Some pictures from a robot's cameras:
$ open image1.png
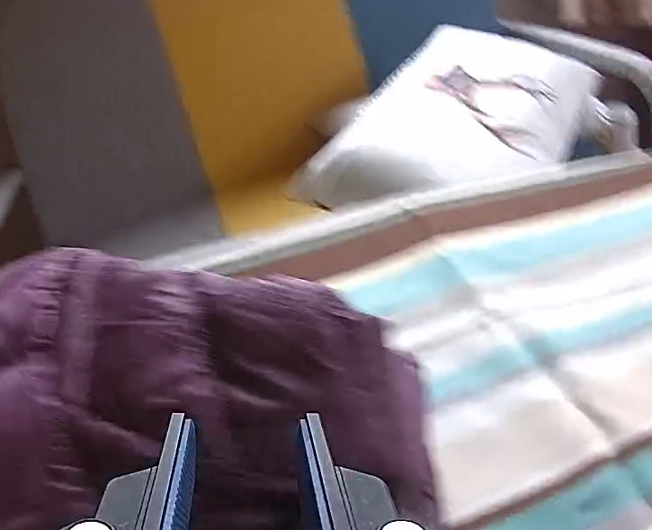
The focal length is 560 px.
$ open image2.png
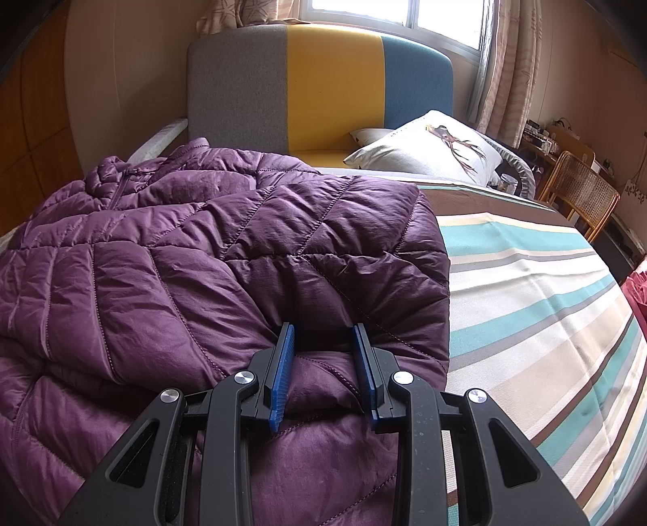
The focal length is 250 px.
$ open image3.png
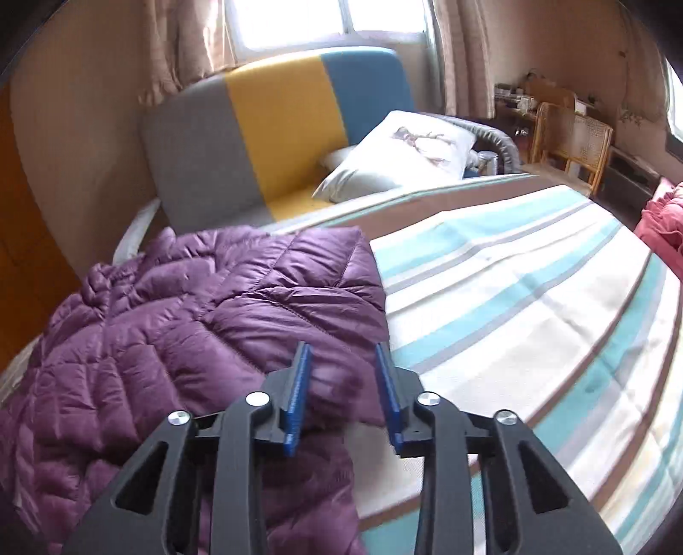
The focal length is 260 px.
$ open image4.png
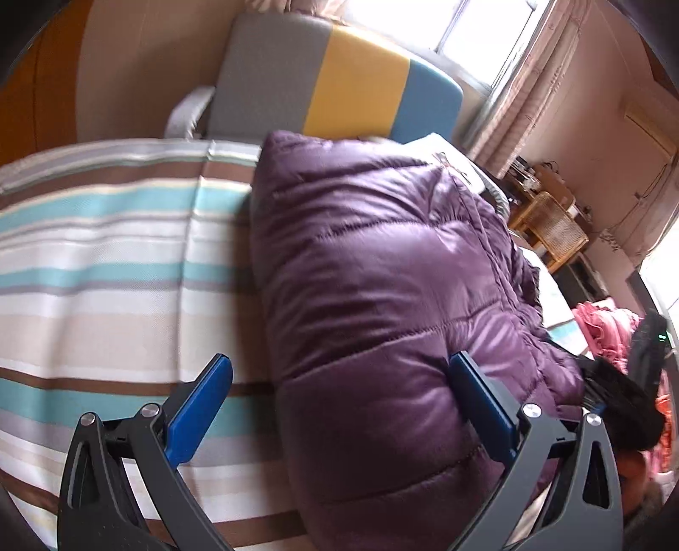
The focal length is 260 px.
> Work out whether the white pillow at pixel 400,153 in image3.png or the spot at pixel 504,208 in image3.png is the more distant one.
The white pillow at pixel 400,153 in image3.png
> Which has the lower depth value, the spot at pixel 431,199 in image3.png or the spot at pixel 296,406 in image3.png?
The spot at pixel 296,406 in image3.png
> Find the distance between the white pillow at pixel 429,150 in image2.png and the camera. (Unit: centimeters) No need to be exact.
53 centimeters
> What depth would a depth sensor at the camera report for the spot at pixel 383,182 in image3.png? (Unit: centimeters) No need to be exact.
56 centimeters
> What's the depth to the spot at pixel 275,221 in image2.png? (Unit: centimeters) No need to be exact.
15 centimeters
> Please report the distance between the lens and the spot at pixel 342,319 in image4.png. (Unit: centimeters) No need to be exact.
11 centimeters
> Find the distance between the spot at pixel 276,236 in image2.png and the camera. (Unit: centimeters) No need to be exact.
14 centimeters
